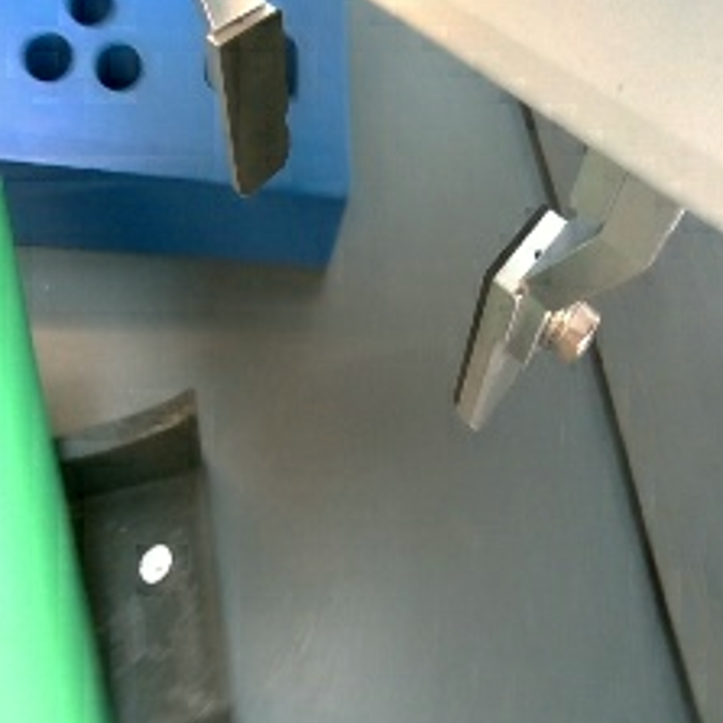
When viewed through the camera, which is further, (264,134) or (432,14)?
(264,134)

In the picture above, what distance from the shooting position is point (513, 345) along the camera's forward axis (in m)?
0.112

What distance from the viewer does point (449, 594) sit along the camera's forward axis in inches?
9.07

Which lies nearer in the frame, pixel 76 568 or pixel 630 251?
pixel 630 251

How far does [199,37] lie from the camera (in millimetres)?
212

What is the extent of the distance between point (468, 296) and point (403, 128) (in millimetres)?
83

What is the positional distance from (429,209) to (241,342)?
119 mm

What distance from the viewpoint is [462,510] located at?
0.242 m

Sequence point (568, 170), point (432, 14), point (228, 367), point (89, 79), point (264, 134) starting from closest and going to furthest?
point (432, 14) < point (264, 134) < point (89, 79) < point (228, 367) < point (568, 170)

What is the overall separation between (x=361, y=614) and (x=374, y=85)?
21.6 centimetres

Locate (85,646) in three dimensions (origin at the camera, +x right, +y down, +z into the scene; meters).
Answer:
(-0.085, 0.066, 0.151)

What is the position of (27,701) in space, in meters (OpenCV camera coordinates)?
(-0.093, 0.071, 0.135)

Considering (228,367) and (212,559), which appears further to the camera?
(228,367)

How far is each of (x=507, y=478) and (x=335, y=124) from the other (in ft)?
0.491

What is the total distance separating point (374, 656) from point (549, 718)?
8.3 cm

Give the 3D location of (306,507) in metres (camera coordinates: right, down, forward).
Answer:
(-0.025, 0.049, 0.224)

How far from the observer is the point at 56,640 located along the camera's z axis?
0.458 ft

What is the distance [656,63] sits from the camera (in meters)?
0.065

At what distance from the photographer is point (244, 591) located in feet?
0.683

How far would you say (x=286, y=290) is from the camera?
248 millimetres

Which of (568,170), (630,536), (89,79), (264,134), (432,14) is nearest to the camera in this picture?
(432,14)

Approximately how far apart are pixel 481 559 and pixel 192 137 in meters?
0.188

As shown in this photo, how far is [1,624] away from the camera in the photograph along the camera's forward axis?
0.421ft
